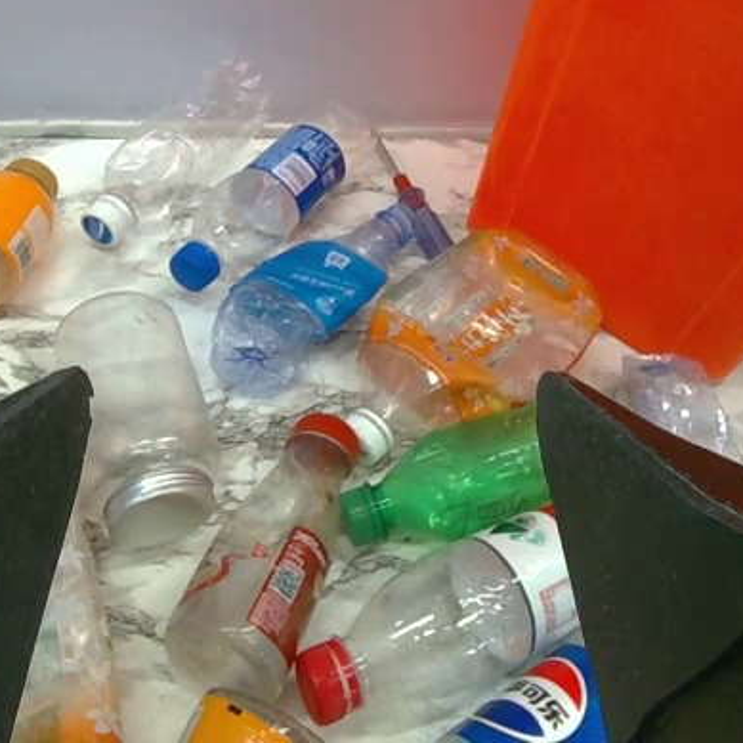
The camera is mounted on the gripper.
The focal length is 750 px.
> To help someone find the green bottle at (474, 474), should I tell them to look left of the orange label at (283, 608) in the image?
No.
> Measuring how far the green bottle at (474, 474) is from the orange label at (283, 608), with the tape's end hooked on the green bottle at (474, 474), which way does the tape run across the photo: left or right?
Left.
> To approach the blue-labelled bottle at (253, 209) from its side facing toward the gripper, should you come in from the right or left, in the camera's view?
Right.
> If this photo were turned upside down, which would then appear lower in it: the green bottle at (474, 474) or the orange label at (283, 608)?
The green bottle.
> If your eyes travel down the frame, which of the green bottle at (474, 474) or the orange label at (283, 608) is the final one they meet?
The orange label.
